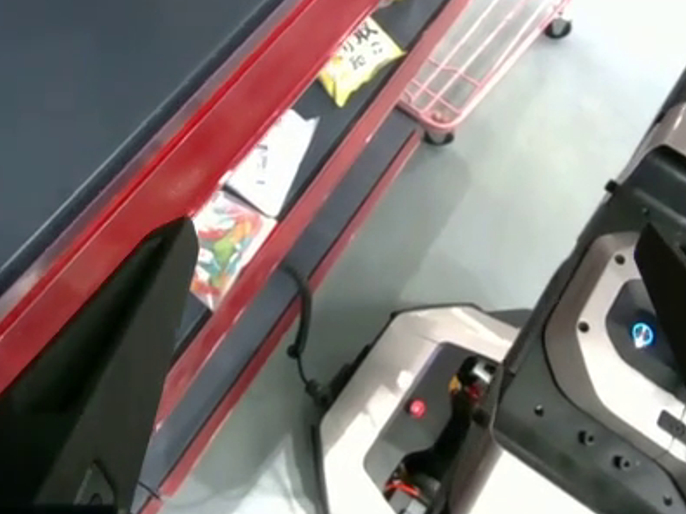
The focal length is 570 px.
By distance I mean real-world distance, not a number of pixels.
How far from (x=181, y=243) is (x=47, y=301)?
0.423 feet

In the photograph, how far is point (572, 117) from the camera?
1.495 metres

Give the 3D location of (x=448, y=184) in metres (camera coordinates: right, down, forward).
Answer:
(0.256, -0.174, 1.372)

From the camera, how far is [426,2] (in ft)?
2.772

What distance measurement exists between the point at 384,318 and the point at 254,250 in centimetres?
62.5

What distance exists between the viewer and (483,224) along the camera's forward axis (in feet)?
4.476

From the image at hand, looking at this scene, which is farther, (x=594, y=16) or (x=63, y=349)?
(x=594, y=16)

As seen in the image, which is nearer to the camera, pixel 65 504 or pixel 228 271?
pixel 65 504

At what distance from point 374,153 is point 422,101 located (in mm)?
195

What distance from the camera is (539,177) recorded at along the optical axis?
1.428 meters

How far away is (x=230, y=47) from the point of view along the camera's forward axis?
0.263m

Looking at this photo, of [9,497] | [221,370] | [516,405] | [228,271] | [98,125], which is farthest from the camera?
[221,370]

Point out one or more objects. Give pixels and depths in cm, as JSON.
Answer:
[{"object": "cart", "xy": [513, 16], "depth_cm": 145.4}]

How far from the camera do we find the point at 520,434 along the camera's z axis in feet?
1.136

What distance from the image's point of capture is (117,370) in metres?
0.089

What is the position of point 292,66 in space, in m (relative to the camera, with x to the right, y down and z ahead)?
(-0.025, -0.096, 0.290)

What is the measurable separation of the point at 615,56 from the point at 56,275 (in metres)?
1.720

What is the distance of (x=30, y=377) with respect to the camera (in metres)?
0.084
